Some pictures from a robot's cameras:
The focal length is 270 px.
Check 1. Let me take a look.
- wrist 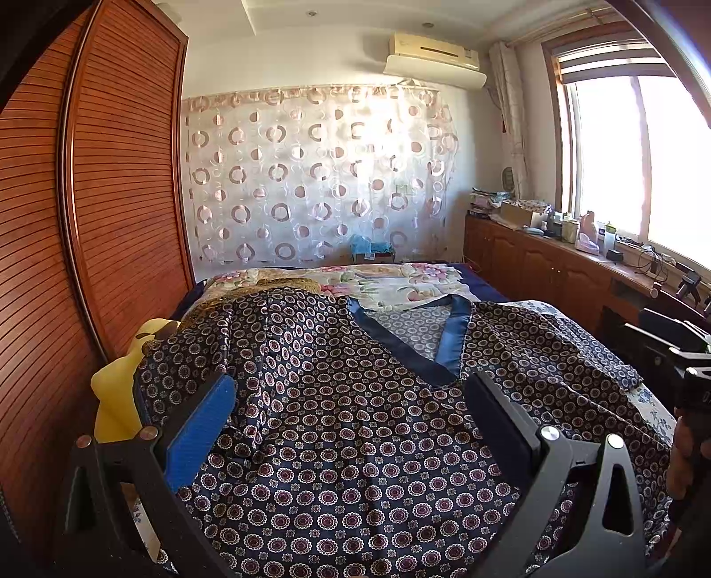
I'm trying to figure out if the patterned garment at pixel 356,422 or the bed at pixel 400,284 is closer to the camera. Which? the patterned garment
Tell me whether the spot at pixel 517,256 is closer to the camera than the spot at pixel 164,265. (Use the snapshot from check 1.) no
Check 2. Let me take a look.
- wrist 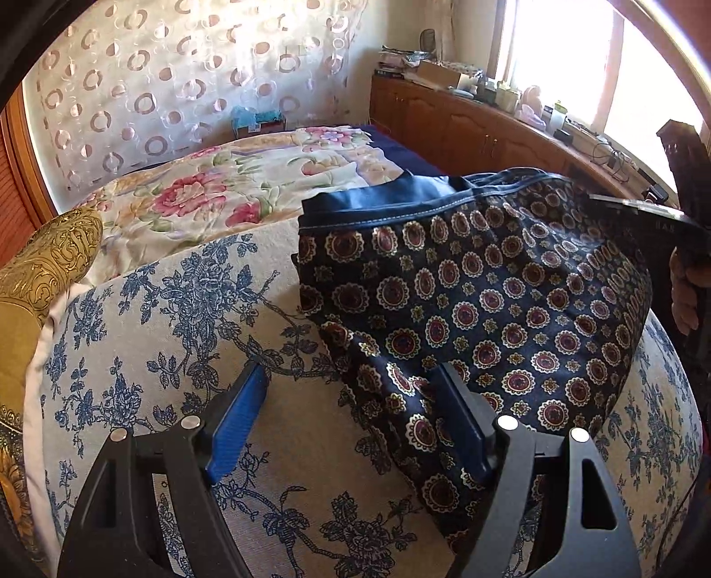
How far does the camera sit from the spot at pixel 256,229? 18 centimetres
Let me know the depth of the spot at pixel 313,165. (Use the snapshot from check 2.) 80 centimetres
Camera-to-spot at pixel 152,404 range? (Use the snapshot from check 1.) 23 centimetres
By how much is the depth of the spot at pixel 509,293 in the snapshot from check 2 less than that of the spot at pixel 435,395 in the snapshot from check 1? 15 centimetres
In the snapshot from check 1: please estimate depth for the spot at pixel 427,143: 183 centimetres
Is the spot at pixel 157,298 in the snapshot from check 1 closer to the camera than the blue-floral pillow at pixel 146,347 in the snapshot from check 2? no
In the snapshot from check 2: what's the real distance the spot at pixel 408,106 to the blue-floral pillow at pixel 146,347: 181 centimetres
